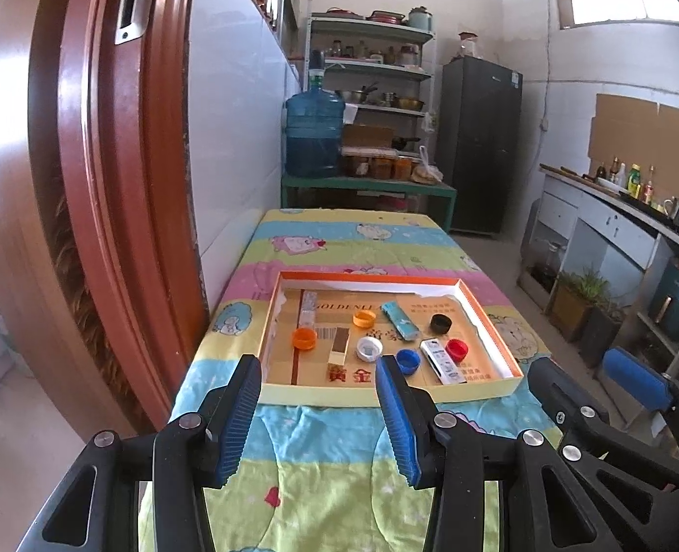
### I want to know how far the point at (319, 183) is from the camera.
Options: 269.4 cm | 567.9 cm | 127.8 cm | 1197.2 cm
127.8 cm

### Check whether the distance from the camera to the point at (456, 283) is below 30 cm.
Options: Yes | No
No

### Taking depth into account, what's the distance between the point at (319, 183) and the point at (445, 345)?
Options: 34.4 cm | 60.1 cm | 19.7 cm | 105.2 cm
105.2 cm

